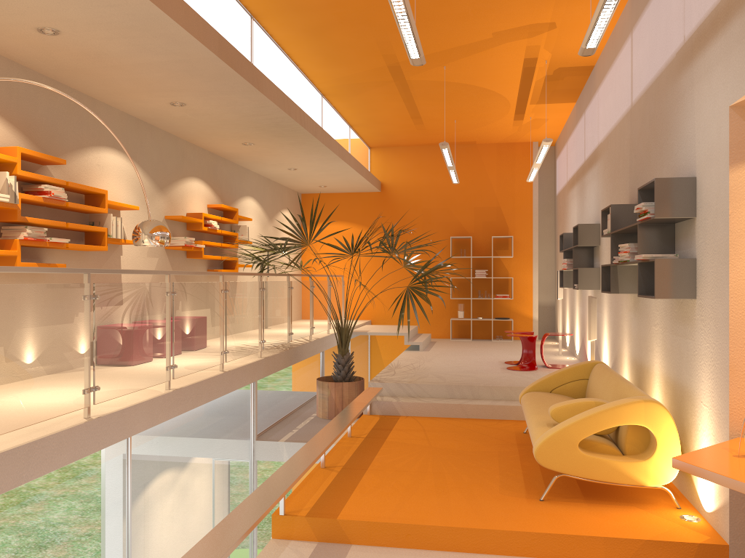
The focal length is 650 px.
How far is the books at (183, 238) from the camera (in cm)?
777.8
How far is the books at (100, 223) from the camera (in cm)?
616.3
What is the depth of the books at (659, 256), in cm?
443.5
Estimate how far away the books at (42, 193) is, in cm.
538.0
